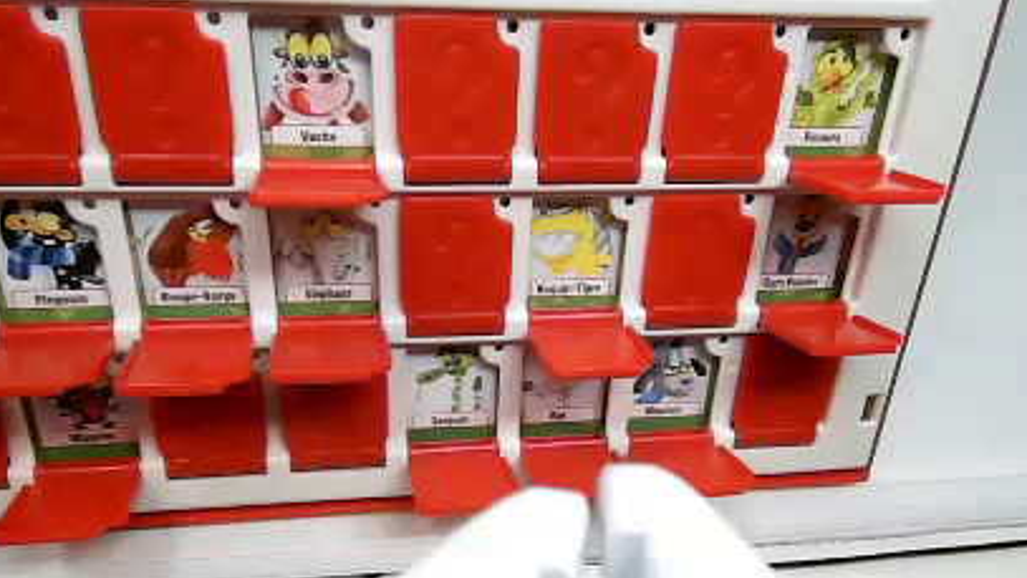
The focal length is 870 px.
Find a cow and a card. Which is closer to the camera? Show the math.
Cow: pixel (319, 84), depth ~ 19.4 cm
Card: pixel (844, 92), depth ~ 21.7 cm
Depths: 19.4 < 21.7
Closer: cow
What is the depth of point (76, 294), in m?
0.210
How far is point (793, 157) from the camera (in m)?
0.218
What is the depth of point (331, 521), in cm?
24.8
